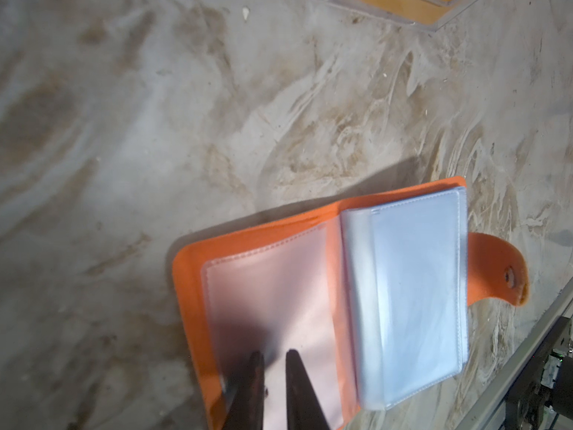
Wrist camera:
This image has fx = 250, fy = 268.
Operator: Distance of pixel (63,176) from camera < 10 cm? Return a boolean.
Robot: True
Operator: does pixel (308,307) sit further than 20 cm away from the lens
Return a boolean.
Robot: False
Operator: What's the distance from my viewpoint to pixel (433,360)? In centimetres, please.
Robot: 13 cm.
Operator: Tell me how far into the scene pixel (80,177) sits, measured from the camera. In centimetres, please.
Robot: 7 cm.
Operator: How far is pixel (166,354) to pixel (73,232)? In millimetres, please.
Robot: 45 mm.
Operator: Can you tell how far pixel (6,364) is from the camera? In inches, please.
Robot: 2 in.
